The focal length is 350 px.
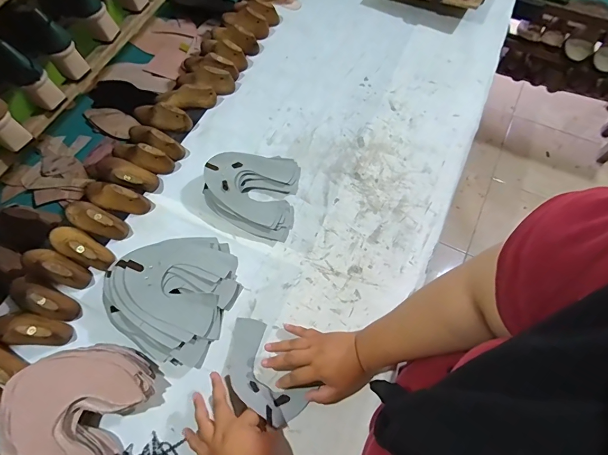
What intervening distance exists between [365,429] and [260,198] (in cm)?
44.4

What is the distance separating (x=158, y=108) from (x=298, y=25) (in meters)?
0.45

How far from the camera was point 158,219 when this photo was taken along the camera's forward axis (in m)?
0.71

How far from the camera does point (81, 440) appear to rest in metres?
0.52

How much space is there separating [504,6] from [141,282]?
118.5 cm

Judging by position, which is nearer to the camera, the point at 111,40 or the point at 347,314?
the point at 347,314

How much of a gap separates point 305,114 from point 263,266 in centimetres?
37.7

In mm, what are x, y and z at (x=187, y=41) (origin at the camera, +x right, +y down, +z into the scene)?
(-360, -577, 1103)

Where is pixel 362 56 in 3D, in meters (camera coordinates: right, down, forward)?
(0.143, -0.419, 0.869)

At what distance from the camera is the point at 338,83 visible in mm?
859

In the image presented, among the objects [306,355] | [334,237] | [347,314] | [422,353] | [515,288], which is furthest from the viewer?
[334,237]

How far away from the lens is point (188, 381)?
58.2 centimetres

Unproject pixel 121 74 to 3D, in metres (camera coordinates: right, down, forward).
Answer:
(-0.549, -0.463, 1.069)

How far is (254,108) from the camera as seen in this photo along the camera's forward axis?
828 mm

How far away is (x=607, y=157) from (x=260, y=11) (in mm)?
1627

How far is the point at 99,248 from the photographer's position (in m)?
0.66

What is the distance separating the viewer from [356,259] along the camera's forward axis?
664 mm

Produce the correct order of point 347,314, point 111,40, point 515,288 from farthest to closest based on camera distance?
point 111,40, point 347,314, point 515,288

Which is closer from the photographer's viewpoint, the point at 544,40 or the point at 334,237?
the point at 334,237

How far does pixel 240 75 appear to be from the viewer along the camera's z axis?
879 mm

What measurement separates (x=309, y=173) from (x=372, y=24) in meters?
0.48

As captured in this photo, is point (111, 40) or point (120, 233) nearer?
point (120, 233)

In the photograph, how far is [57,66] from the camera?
691mm
